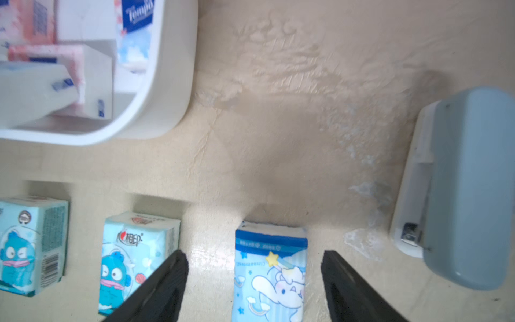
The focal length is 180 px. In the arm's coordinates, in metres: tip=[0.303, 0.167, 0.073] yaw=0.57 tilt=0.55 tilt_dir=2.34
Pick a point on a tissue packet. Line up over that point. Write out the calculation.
Tissue packet: at (270, 256)
Going straight down, the gripper lands at: (261, 239)
Error right in the picture ≈ 0.007 m
Error up in the picture ≈ -0.010 m
Picture right, in the arm's axes = (cos(yaw), sin(yaw)) = (cos(0.57), sin(0.57)) = (0.842, 0.540)
Picture up, in the arm's axes = (-sin(yaw), cos(yaw)) = (-0.540, 0.842)
Move = error right × picture right + error up × picture up = 0.007 × (0.842, 0.540) + (-0.010) × (-0.540, 0.842) = (0.011, -0.005) m
New position = tip + move = (0.303, 0.167) + (0.011, -0.005) = (0.314, 0.162) m
Distance to move = √(0.011² + (-0.005)²) = 0.012 m
Lined up already (within 0.02 m)? 0.012 < 0.02, so yes
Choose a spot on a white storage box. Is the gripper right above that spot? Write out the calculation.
White storage box: at (151, 97)
Going straight down, the gripper lands at: (261, 239)
Error right in the picture ≈ -0.061 m
Error up in the picture ≈ 0.084 m
Picture right, in the arm's axes = (cos(yaw), sin(yaw)) = (cos(0.57), sin(0.57)) = (0.842, 0.540)
Picture up, in the arm's axes = (-sin(yaw), cos(yaw)) = (-0.540, 0.842)
Move = error right × picture right + error up × picture up = -0.061 × (0.842, 0.540) + 0.084 × (-0.540, 0.842) = (-0.097, 0.038) m
New position = tip + move = (0.303, 0.167) + (-0.097, 0.038) = (0.206, 0.205) m
Distance to move = √((-0.097)² + 0.038²) = 0.104 m
Lined up (within 0.02 m)? 0.104 ≥ 0.02, so no
